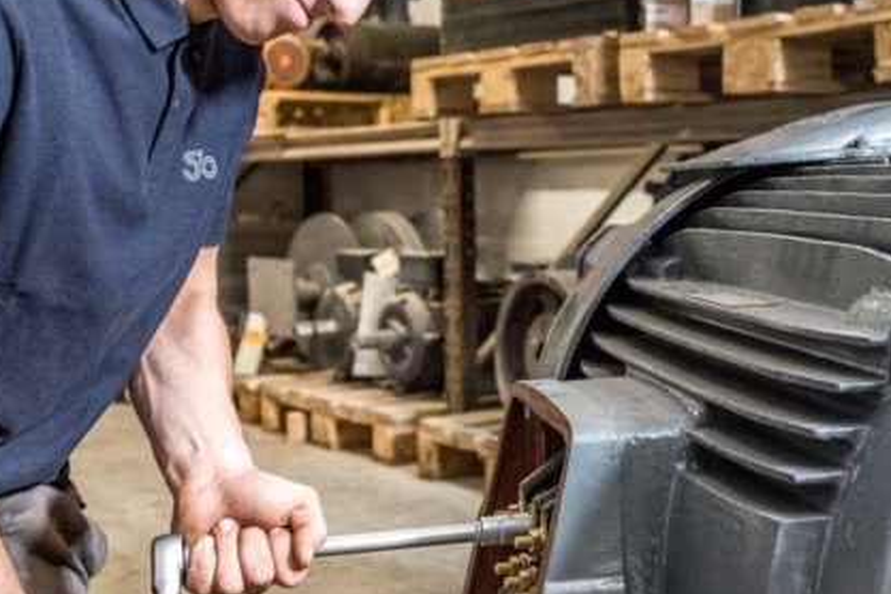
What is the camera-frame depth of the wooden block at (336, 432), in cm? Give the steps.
Opposite edges: (308, 425), (371, 441)
Physical span across the line of sight ≈ 21.9 cm
Apparent span = √((371 - 308)² + (441 - 425)²) = 65 px
Focal length ≈ 1330 px
Depth = focal length · physical span / apparent span = 1330 · 21.9 / 65 = 448.1 cm
